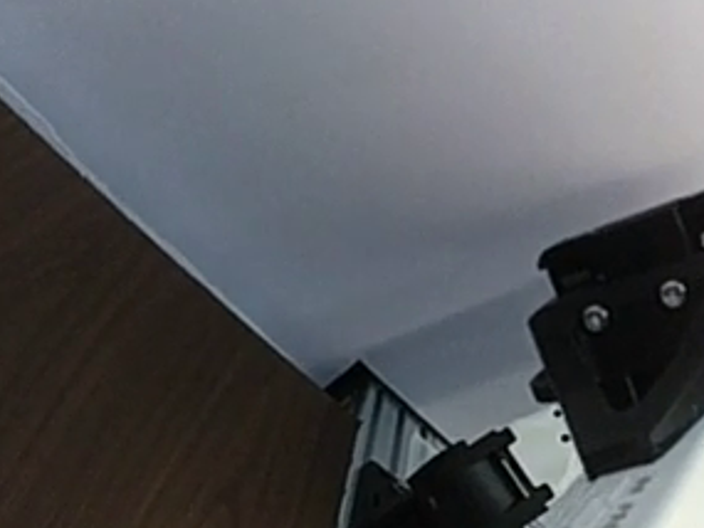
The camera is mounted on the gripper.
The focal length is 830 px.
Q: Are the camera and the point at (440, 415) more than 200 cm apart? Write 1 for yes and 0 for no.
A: 0
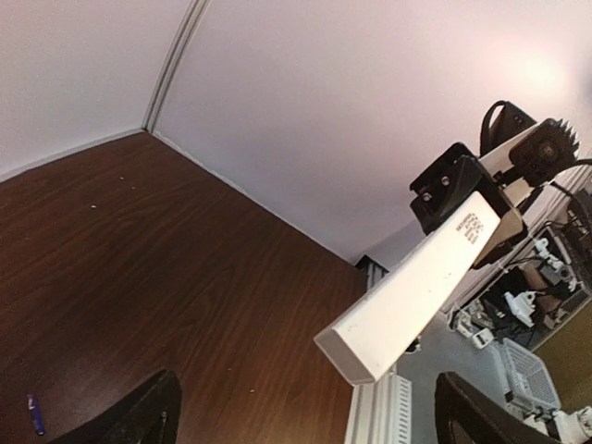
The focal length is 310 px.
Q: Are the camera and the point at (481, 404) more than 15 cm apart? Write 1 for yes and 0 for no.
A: 0
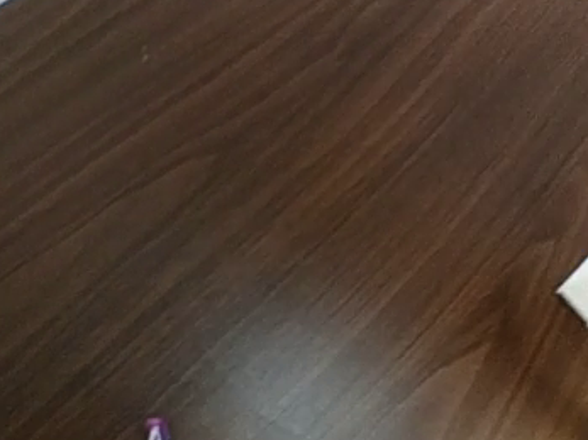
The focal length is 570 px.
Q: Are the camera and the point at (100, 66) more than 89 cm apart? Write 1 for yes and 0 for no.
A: 0
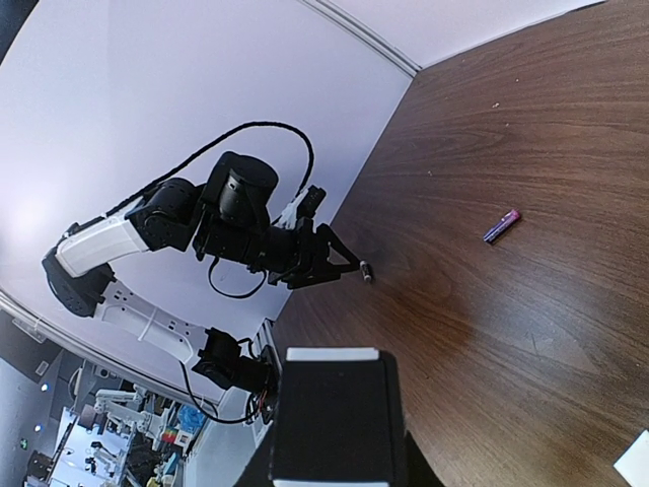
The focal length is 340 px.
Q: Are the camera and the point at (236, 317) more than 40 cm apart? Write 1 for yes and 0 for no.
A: 1
